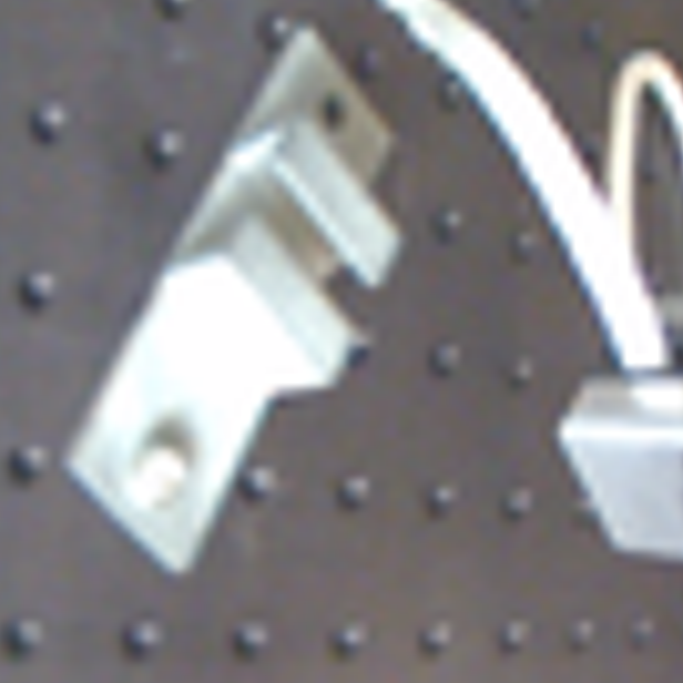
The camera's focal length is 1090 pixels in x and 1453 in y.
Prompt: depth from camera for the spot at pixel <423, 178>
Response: 25.6cm.

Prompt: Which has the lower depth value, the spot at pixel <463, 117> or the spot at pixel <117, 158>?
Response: The spot at pixel <117, 158>.

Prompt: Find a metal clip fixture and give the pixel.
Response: <239, 280>

